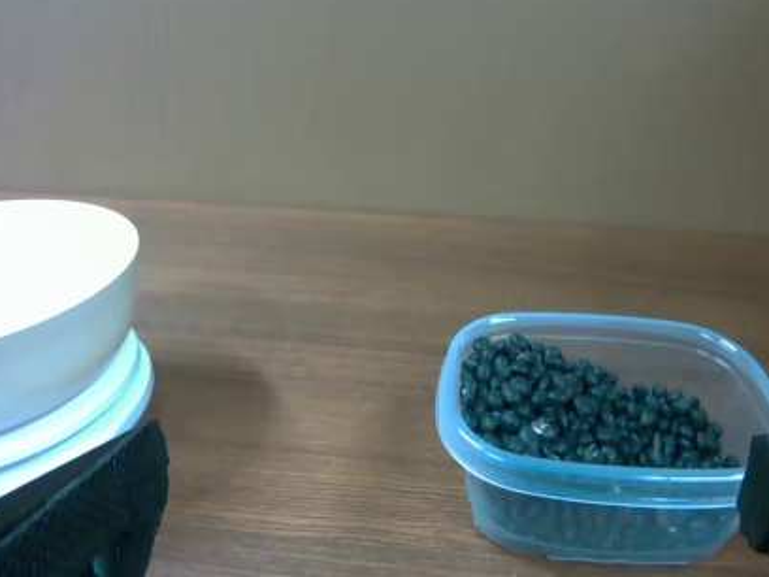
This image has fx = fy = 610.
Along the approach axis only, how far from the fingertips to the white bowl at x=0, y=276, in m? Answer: 0.250 metres
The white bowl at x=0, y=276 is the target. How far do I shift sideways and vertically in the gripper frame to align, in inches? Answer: left 11.2 inches, down 4.1 inches
